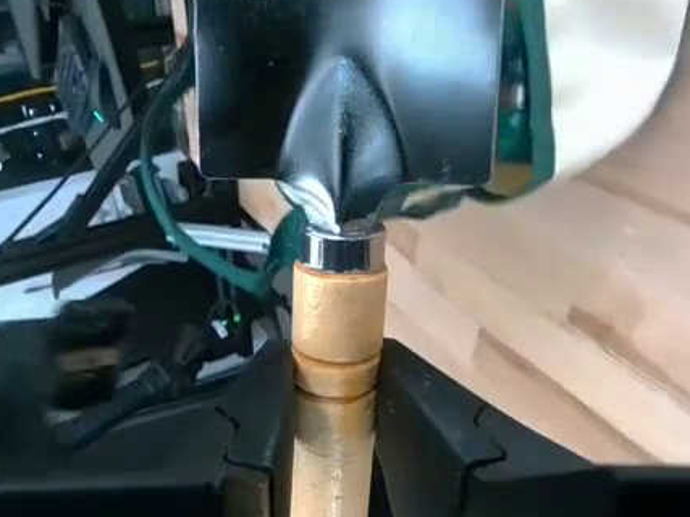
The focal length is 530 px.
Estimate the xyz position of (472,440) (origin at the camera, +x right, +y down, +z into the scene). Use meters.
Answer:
(0.016, 0.022, 0.066)

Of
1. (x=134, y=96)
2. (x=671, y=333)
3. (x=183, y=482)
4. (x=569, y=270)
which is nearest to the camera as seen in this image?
(x=183, y=482)

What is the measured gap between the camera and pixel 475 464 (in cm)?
6.0

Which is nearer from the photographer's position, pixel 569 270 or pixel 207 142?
pixel 207 142

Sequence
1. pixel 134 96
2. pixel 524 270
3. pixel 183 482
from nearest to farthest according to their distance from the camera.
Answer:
pixel 183 482 < pixel 524 270 < pixel 134 96

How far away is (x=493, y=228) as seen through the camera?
1.130ft

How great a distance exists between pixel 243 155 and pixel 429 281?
34.1cm

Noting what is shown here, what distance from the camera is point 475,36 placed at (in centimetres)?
8.4

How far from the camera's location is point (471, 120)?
3.41 inches

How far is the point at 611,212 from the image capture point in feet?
0.902

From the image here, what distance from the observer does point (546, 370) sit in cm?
34.1

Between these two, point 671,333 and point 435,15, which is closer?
point 435,15

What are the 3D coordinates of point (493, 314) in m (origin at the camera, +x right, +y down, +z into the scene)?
(0.100, 0.038, 0.367)

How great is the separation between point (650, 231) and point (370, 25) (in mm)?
228

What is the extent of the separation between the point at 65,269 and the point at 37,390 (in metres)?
0.492

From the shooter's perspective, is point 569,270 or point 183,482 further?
point 569,270

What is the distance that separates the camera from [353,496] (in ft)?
0.332

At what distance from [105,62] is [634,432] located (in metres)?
0.970

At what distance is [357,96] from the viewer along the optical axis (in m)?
0.085

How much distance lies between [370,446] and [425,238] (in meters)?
0.311

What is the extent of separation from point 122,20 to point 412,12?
102.0 cm

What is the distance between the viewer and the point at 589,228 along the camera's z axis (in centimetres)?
28.8

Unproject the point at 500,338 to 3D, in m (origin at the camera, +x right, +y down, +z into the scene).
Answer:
(0.104, 0.055, 0.368)
